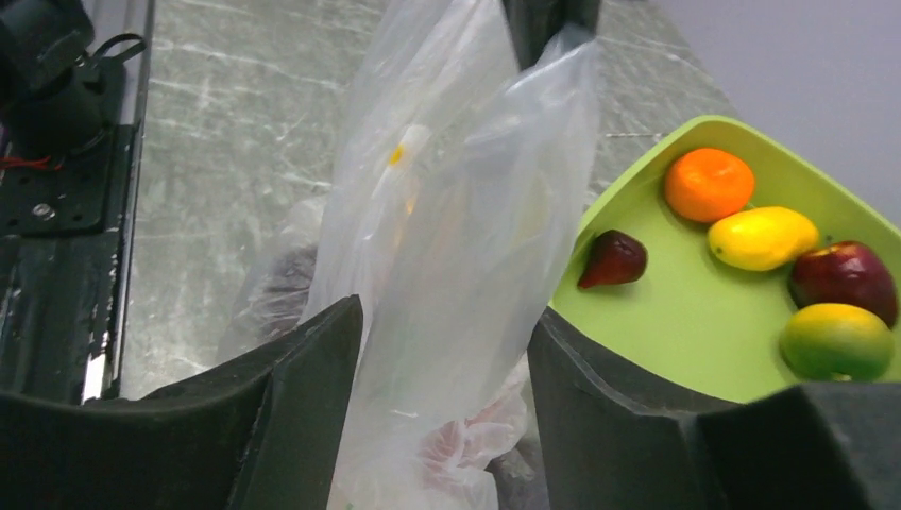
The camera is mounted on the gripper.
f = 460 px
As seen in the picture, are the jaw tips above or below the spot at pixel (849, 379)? Above.
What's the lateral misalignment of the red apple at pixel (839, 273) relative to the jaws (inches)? Right 14.0 inches.
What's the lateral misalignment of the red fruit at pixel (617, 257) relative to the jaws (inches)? Right 5.6 inches.
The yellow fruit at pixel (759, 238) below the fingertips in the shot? No.
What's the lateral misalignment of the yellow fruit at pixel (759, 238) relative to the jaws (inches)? Right 11.5 inches.
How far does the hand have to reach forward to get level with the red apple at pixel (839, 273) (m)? 0.175 meters.
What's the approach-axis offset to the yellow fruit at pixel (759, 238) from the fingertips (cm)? 21.1 centimeters.
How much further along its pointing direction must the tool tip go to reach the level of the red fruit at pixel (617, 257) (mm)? 172 millimeters.
